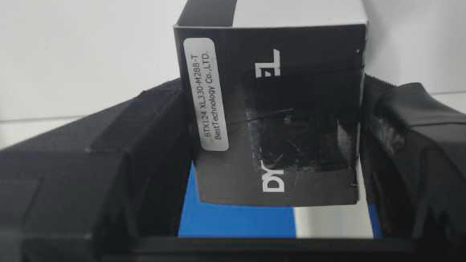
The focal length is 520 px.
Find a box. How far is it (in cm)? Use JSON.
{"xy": [270, 33], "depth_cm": 12.3}
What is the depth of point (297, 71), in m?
0.128
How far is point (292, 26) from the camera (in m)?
0.122
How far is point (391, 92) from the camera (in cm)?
12.5
